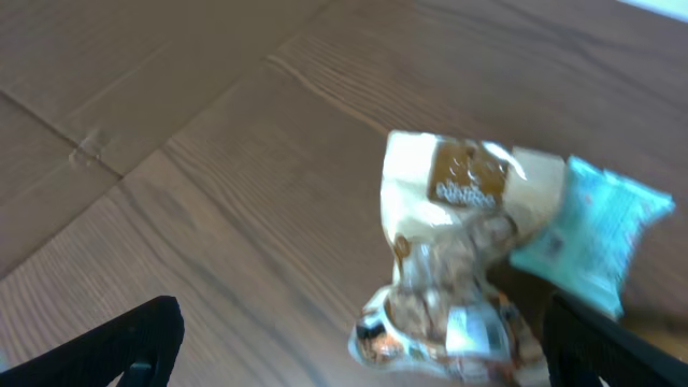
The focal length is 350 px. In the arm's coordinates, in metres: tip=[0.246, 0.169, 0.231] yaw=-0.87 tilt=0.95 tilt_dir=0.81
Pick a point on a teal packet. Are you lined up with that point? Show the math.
Teal packet: at (578, 254)
Where the gripper would land if lowered straight down: (379, 356)
Offset right in the picture ≈ 0.172 m
Offset up in the picture ≈ 0.080 m
Picture right, in the arm's axes = (cos(yaw), sin(yaw)) = (cos(-0.87), sin(-0.87)) = (0.645, -0.764)
Picture up, in the arm's axes = (-sin(yaw), cos(yaw)) = (0.764, 0.645)
Move = offset right × picture right + offset up × picture up = 0.172 × (0.645, -0.764) + 0.080 × (0.764, 0.645) = (0.172, -0.080) m
New position = tip + move = (0.246, 0.169) + (0.172, -0.080) = (0.418, 0.089) m
Length of the move = √(0.172² + (-0.080)²) = 0.190 m
Lined up (within 0.02 m)? 0.190 ≥ 0.02, so no
